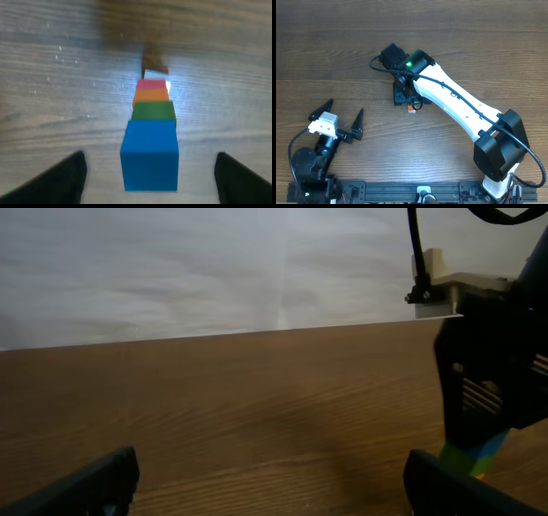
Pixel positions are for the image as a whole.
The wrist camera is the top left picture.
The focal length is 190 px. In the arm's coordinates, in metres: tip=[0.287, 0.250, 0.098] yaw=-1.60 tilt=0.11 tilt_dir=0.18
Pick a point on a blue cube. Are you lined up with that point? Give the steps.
Blue cube: pixel (151, 150)
Where the gripper would land: (151, 160)
Error right in the picture ~ 0.001 m
Error up in the picture ~ 0.015 m
Picture right, in the arm's axes = (cos(yaw), sin(yaw)) = (cos(-1.60), sin(-1.60)) = (-0.029, -1.000)
Picture up, in the arm's axes = (-sin(yaw), cos(yaw)) = (1.000, -0.029)
Move = error right * picture right + error up * picture up = 0.001 * (-0.029, -1.000) + 0.015 * (1.000, -0.029) = (0.015, -0.001) m
Goal = tip + move = (0.287, 0.250) + (0.015, -0.001) = (0.302, 0.249) m
Distance to move = sqrt(0.015**2 + (-0.001)**2) = 0.015 m
Lined up (within 0.02 m)? 0.015 < 0.02, so yes
